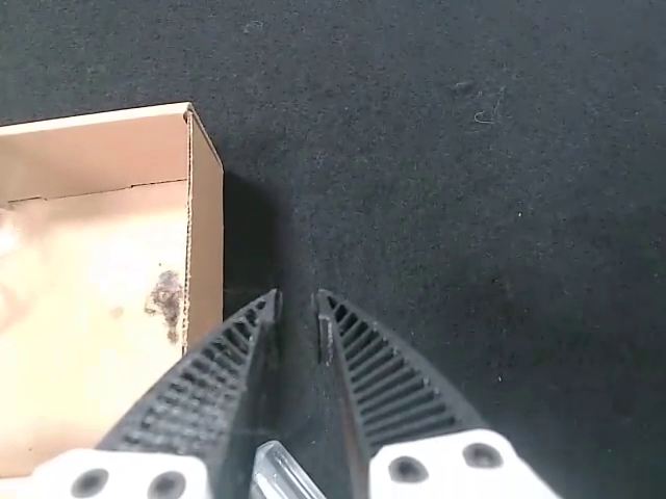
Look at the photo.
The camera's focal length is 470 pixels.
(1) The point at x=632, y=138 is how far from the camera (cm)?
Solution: 23.5cm
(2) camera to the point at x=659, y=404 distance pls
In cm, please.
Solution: 18.6cm
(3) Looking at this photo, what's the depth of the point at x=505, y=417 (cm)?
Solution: 19.0cm
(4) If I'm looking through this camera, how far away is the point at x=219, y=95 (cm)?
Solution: 28.1cm
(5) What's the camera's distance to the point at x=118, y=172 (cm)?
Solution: 24.6cm
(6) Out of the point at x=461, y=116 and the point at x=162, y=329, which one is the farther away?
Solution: the point at x=461, y=116
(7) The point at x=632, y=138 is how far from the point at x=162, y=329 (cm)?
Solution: 24.6cm
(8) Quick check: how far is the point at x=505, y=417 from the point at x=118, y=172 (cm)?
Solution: 21.7cm
